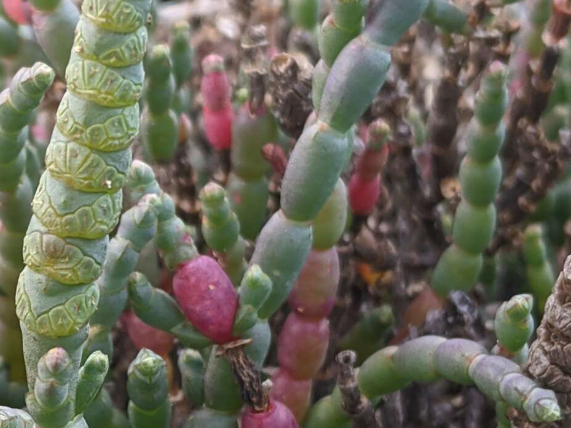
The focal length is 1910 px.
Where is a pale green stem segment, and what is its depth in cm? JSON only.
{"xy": [61, 407], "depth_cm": 15.5}
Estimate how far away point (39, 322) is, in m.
0.15
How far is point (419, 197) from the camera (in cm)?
22.6
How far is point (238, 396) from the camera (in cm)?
18.5
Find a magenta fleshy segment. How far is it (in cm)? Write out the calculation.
Pixel: (216, 102)
Edge pixels: (211, 55), (221, 149)
Apparent size = sqrt((221 - 211)^2 + (149 - 55)^2) = 95 px
Actual size ≈ 1.1 cm
Distance = focal length * actual size / apparent size = 1910 * 1.1 / 95 = 22.1 cm
